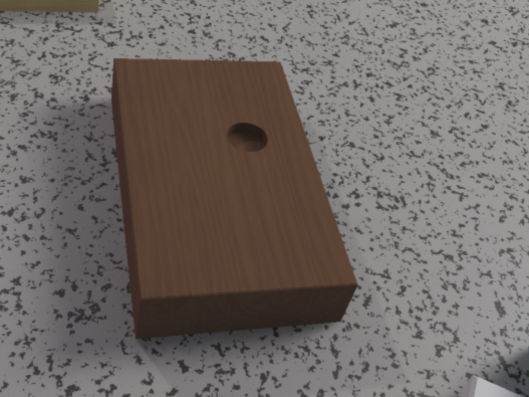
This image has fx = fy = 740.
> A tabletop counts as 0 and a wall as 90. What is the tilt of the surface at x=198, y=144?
approx. 0°
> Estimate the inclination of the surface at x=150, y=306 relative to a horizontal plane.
approx. 90°
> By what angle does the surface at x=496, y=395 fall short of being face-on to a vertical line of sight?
approx. 0°
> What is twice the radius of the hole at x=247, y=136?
approx. 2 cm
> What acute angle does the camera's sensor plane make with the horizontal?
approx. 43°
